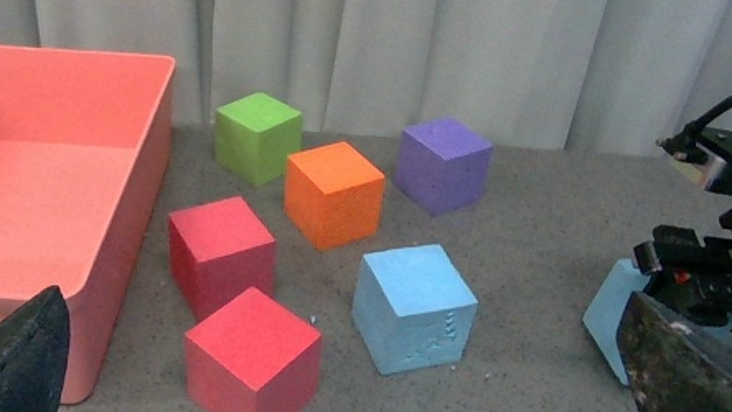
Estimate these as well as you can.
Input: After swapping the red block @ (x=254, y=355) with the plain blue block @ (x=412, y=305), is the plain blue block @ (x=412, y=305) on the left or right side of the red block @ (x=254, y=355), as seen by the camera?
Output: Left.
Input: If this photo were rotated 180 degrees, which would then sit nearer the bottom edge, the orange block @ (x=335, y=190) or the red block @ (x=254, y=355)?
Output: The orange block.
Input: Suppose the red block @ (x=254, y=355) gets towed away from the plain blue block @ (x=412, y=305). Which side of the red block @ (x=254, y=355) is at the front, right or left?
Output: Left.
